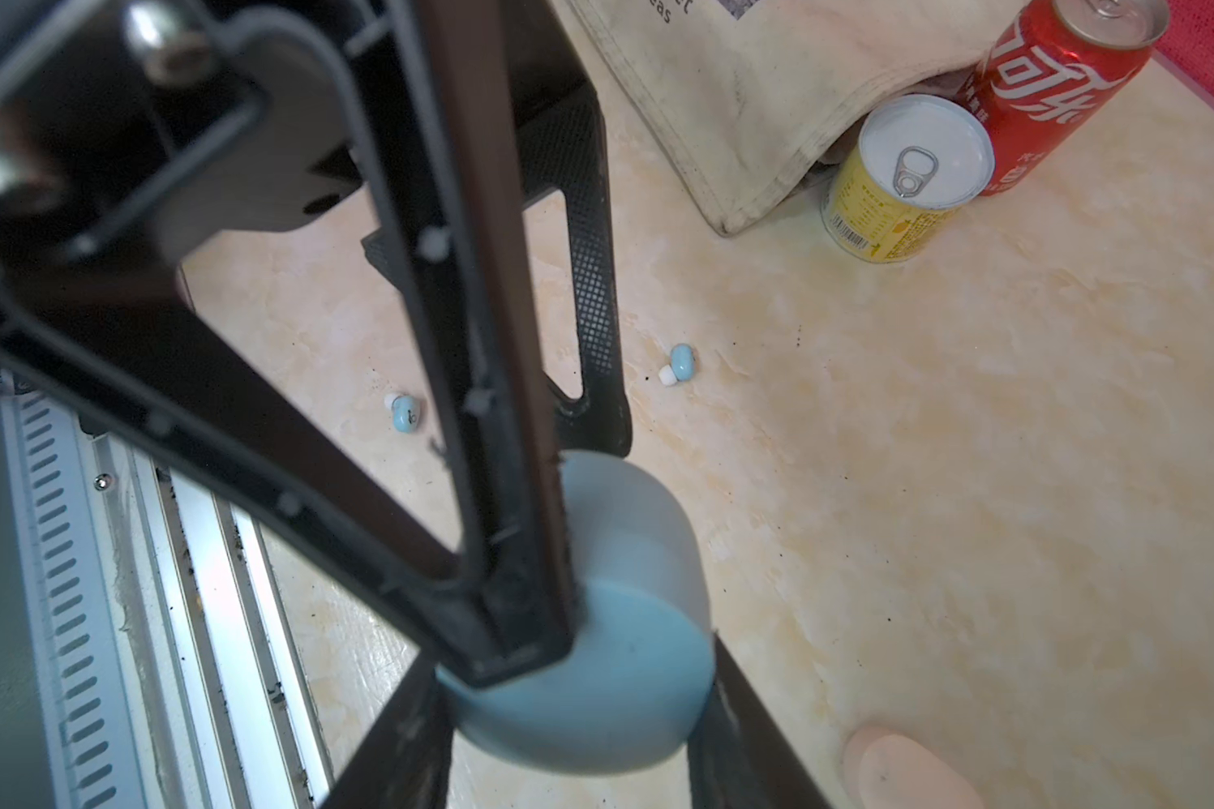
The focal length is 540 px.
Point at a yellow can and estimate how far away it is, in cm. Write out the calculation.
Position in the image: (924, 147)
Edges: (861, 133), (945, 220)
Size in pixels = √((945 − 861)² + (220 − 133)²) = 121 px
True size ≈ 6.7 cm
Depth = focal length × true size ÷ size in pixels = 540 × 6.7 ÷ 121 = 29.9 cm
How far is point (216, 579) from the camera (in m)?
0.320
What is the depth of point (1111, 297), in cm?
35.1
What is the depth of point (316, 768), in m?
0.286
